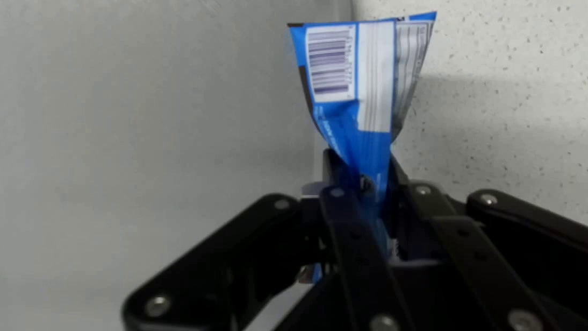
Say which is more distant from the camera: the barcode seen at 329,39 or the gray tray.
gray tray
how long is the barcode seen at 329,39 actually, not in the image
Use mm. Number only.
27
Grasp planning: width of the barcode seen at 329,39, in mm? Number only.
17
